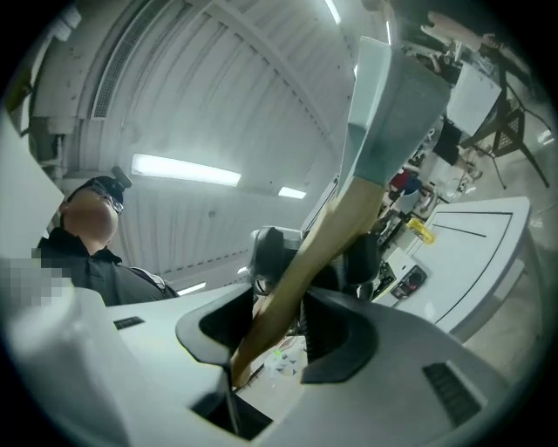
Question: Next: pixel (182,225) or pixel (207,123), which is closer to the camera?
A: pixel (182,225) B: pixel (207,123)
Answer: B

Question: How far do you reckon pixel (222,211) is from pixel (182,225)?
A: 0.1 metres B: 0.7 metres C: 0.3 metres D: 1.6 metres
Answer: B

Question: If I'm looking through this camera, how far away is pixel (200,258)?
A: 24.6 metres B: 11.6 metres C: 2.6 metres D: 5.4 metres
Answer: C

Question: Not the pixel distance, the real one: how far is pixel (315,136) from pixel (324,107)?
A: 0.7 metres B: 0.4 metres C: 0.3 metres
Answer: A

